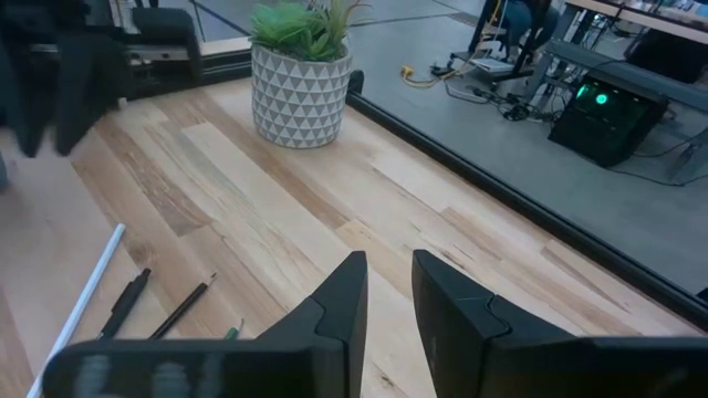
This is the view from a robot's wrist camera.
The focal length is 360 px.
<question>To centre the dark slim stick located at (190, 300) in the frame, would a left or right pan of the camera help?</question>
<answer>Left</answer>
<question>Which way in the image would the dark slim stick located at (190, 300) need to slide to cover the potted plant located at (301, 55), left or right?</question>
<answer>Right</answer>
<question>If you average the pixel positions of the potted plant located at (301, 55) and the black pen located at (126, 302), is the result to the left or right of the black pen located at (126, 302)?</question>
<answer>Right</answer>
